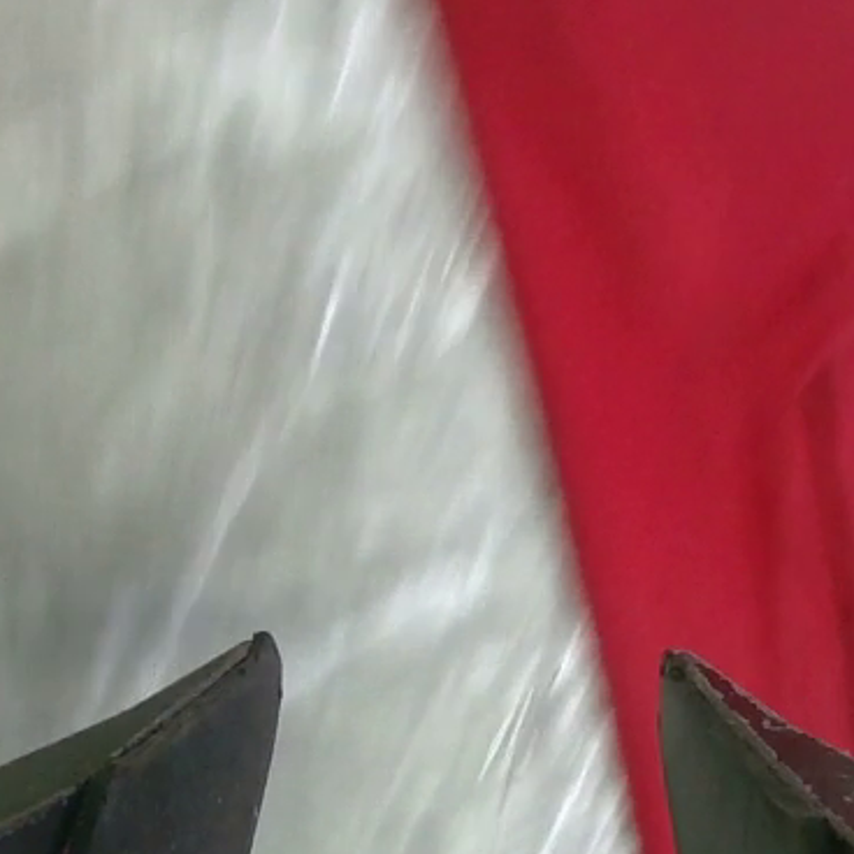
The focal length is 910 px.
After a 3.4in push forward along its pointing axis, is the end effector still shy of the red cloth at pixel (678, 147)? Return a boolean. True
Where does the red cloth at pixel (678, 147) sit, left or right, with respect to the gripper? Right.
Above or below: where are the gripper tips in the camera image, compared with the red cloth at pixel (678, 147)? Below.
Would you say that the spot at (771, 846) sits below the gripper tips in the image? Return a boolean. True.
